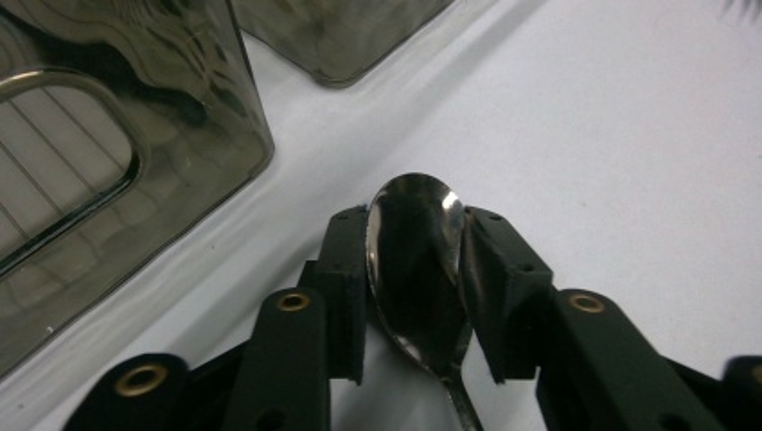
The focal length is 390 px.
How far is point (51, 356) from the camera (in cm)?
10.1
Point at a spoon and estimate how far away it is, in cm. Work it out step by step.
Location: (416, 214)
Opposite edges: (378, 307), (459, 301)
Size in pixels = sqrt((459 - 378)^2 + (307 - 301)^2) = 81 px
True size ≈ 1.9 cm
Depth = focal length * true size / size in pixels = 390 * 1.9 / 81 = 9.1 cm
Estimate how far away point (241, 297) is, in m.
0.110
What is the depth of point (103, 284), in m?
0.102
